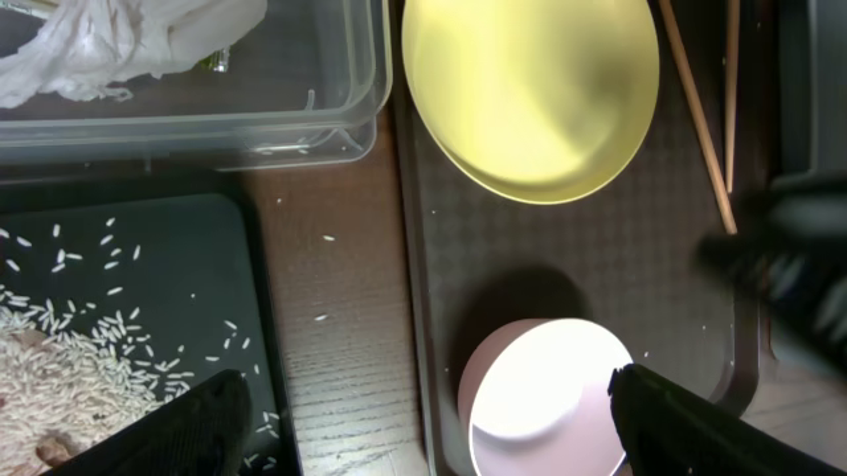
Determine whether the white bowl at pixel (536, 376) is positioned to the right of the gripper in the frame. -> Yes
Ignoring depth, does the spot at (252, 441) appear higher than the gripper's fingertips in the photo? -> No
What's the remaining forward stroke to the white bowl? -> 14.5 cm
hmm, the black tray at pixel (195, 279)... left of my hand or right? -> Left
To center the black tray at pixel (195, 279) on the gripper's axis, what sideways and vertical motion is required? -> Left by 12.4 cm, down by 4.8 cm
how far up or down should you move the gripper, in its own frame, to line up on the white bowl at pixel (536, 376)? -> Down by 13.5 cm
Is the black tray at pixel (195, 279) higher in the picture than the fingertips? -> Yes
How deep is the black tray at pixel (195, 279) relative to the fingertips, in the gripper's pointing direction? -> 12.5 cm
